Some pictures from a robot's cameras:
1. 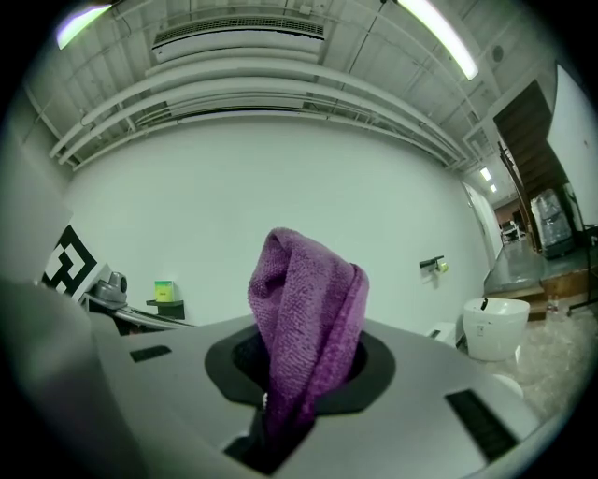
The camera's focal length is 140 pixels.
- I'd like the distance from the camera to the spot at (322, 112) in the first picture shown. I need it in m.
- 1.201 m
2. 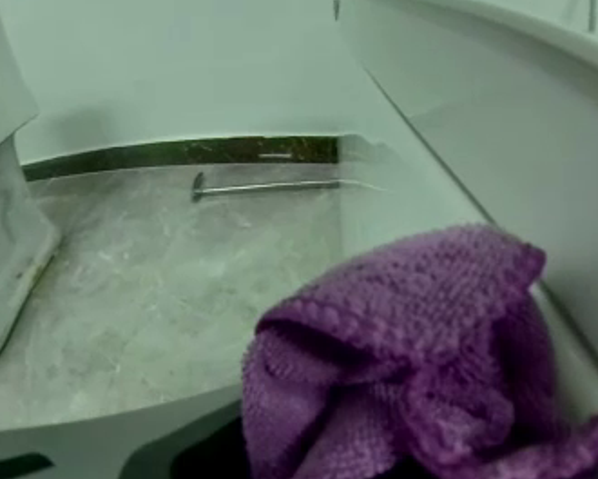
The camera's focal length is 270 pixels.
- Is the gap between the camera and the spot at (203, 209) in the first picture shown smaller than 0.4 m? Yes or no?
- no
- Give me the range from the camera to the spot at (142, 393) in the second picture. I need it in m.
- 0.430 m
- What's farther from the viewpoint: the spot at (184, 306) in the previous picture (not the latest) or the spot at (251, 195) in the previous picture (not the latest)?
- the spot at (251, 195) in the previous picture (not the latest)
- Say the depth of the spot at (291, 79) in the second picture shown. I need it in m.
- 0.712 m
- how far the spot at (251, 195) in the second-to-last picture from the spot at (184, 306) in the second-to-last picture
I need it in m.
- 0.698 m
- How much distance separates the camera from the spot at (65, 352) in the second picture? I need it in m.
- 0.478 m
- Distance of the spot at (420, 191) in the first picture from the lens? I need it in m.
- 1.232 m
